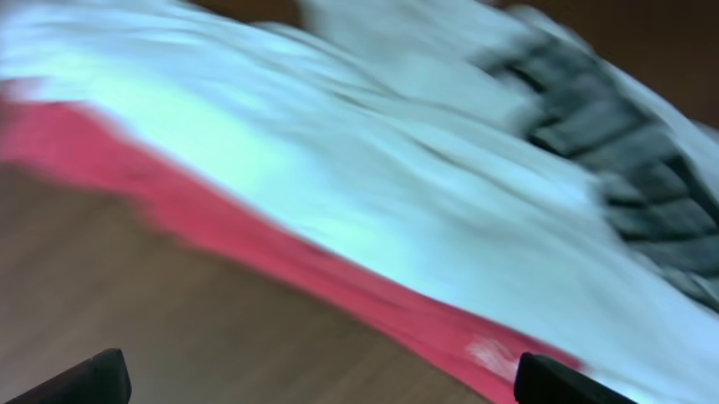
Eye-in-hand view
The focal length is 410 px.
Ignoring left-right and up-down, how far ahead of the fingers along the approach axis is the white fabric near (350, 132), in centimetres? Just the number. 20.6
Across and up/down, how far is the white fabric near (350, 132) from where the TCP is pointing, in centimetres? Just the number. Count right and up as positive. [1.2, 1.3]
